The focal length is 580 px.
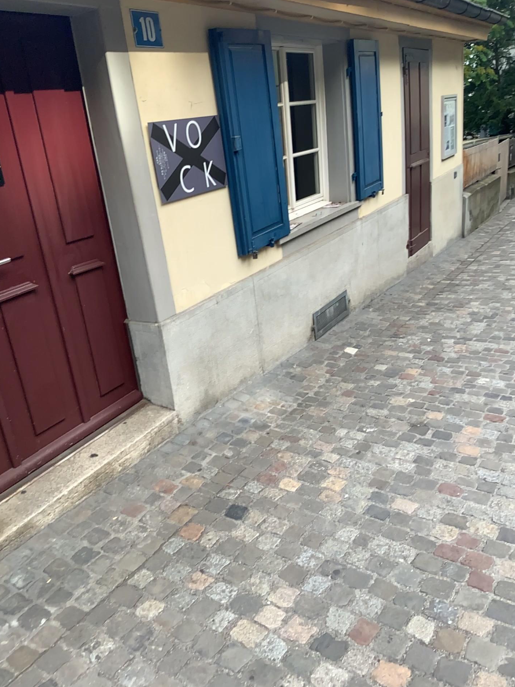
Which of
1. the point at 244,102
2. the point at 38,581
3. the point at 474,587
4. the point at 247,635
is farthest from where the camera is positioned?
the point at 244,102

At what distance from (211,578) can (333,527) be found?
1.79 ft

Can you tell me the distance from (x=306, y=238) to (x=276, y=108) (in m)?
0.98

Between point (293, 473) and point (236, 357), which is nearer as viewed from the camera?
point (293, 473)

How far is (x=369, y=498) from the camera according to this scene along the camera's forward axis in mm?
2555

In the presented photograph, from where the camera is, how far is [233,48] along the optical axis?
3.27 metres

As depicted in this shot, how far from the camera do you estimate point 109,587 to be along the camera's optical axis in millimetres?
2128

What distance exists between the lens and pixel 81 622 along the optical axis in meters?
1.97

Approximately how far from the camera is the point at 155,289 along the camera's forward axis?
2965 millimetres

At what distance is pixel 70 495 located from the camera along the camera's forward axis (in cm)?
259

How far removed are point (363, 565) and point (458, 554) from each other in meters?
0.36

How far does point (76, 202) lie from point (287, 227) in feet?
5.81

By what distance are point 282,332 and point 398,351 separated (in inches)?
35.6

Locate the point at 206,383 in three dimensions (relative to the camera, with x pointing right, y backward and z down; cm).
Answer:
(-31, -346, 24)

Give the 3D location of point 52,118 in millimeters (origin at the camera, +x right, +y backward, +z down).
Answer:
(-913, -2554, -999)

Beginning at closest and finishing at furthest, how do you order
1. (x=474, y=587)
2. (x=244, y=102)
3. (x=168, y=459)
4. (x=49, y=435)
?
(x=474, y=587) < (x=49, y=435) < (x=168, y=459) < (x=244, y=102)

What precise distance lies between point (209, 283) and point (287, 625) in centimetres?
200

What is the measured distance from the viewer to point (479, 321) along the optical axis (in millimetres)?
4880

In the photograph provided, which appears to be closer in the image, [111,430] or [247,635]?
[247,635]

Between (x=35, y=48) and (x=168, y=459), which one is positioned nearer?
(x=35, y=48)

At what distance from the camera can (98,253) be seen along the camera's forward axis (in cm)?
291

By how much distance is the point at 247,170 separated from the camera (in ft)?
11.6

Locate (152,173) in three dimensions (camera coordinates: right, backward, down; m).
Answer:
(-0.53, -2.88, -0.85)
